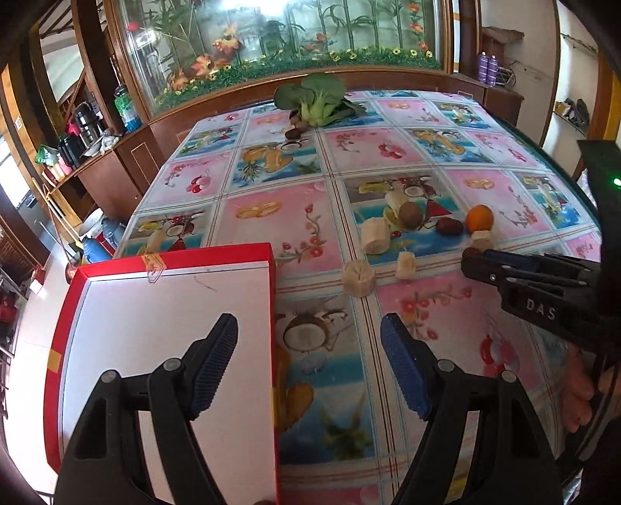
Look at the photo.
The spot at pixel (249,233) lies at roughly 23.2 centimeters from the camera.
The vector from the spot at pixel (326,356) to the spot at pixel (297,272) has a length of 7.5 centimeters.
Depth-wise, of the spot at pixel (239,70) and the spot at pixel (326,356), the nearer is the spot at pixel (326,356).
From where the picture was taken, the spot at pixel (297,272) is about 19.7 centimeters away.
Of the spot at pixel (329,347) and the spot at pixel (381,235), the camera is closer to the spot at pixel (329,347).
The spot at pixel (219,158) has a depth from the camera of 35.0 centimeters.
